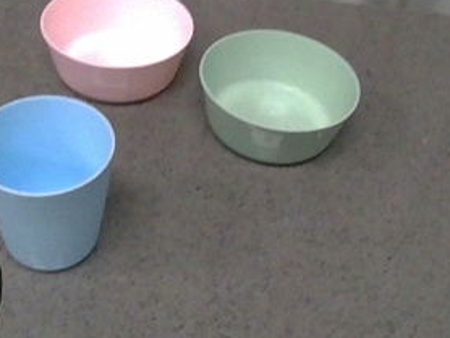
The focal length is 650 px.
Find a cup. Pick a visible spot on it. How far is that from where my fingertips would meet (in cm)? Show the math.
Where the fingertips would meet: at (250, 259), depth ≈ 10.0 cm
Cup: at (42, 147), depth ≈ 38.7 cm
Forward = object depth - fingertip depth = 38.7 - 10.0 = 28.7 cm
Right of the fingertips ≈ -10.2 cm
Down from the fingertips ≈ -0.2 cm
Straight-line distance = √(forward² + right² + down²) = √(28.7² + (-10.2)² + (-0.2)²) = 30.5 cm
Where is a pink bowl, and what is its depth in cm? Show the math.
Location: (118, 38)
Opposite edges: (47, 42), (188, 42)
Span in pixels = 188 - 47 = 141 px
Actual span ≈ 11.3 cm
Distance from the camera = focal length · actual span / span in pixels = 650 · 11.3 / 141 = 52.1 cm
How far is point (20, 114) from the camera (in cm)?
37.2
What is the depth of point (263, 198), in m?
0.445
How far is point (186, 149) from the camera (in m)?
0.474
